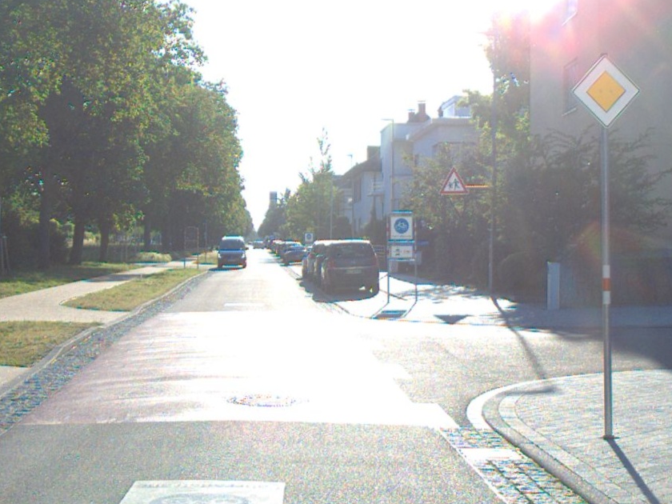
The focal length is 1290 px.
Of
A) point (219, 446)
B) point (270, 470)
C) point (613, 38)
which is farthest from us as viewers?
point (613, 38)

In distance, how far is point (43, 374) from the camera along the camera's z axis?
15884mm

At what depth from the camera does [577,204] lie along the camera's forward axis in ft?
112

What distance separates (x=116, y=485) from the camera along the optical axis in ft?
27.7

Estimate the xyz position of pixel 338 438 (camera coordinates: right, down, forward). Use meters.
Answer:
(0.02, 1.47, 10.70)

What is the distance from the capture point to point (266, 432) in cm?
1096

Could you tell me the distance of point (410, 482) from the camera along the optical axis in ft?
28.9

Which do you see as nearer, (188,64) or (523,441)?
(523,441)

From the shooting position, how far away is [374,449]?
10190 millimetres

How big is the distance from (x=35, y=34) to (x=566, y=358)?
20588 millimetres

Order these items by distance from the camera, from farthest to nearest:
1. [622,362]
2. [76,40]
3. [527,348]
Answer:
[76,40], [527,348], [622,362]

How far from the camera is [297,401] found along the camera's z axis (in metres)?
13.1

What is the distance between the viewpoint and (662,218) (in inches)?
1427

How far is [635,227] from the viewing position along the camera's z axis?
36297mm

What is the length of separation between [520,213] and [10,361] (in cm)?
1954

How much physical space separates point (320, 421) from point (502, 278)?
25457mm

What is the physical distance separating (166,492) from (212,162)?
62710mm

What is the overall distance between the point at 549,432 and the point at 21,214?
4272 centimetres

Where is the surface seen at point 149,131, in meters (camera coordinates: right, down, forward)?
(-8.61, -5.29, 59.42)

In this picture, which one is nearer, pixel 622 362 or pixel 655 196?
pixel 622 362

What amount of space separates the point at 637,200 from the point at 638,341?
14756mm

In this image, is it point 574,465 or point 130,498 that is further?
point 574,465

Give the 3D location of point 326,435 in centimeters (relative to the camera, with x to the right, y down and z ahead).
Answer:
(-9, 147, 1086)
